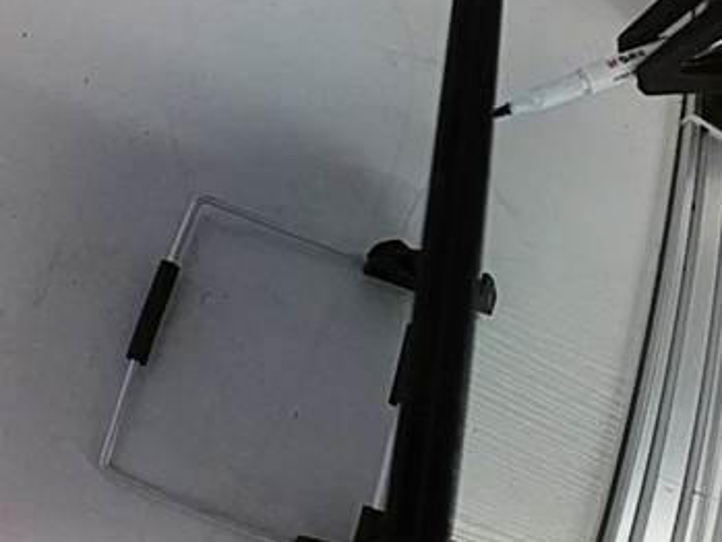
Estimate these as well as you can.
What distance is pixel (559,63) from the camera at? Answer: 19.5 inches
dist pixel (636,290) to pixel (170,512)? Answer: 12.2 inches
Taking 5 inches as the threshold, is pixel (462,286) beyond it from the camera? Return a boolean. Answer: False
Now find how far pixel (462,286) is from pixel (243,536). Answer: 11.2 inches
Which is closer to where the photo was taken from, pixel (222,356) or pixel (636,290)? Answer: Pixel (222,356)
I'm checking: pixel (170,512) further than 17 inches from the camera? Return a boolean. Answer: False
